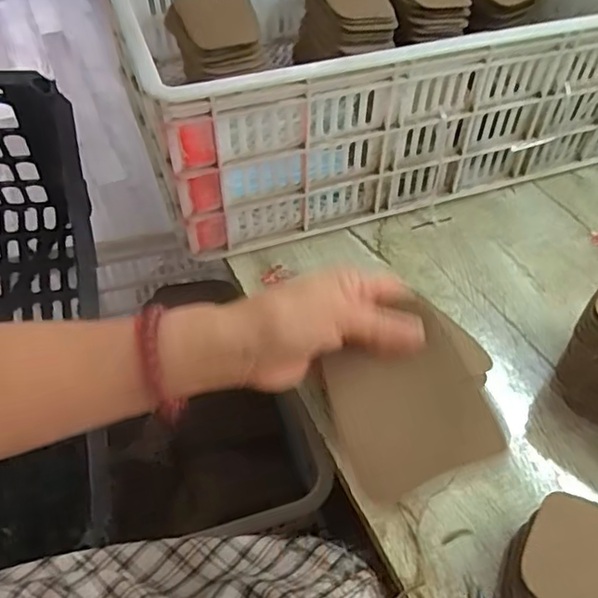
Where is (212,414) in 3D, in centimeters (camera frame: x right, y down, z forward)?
(-10.6, 14.3, 73.3)

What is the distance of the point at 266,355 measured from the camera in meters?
0.337

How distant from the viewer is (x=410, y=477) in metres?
0.348

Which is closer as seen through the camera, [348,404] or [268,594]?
[348,404]

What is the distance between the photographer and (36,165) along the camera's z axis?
713 mm

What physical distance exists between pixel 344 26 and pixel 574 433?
556 mm

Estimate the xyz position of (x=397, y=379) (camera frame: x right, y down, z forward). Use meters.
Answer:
(0.058, 0.047, 0.343)

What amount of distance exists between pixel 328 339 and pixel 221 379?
0.066 metres

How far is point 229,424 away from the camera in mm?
729

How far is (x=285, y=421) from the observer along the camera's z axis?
28.74 inches

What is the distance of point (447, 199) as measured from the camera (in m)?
0.654

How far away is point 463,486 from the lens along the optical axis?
435 millimetres

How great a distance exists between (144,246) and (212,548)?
49.0 cm

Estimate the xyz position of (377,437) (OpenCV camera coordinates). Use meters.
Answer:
(0.047, 0.083, 0.348)

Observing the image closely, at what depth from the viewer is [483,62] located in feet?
1.757

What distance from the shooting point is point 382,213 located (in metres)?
0.634

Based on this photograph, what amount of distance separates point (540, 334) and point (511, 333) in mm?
27

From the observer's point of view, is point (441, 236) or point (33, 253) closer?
point (441, 236)

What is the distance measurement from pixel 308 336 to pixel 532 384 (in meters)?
0.264

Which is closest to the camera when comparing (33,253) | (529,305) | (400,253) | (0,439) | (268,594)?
(0,439)

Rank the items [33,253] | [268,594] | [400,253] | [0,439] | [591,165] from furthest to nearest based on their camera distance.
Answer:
[33,253]
[591,165]
[400,253]
[268,594]
[0,439]
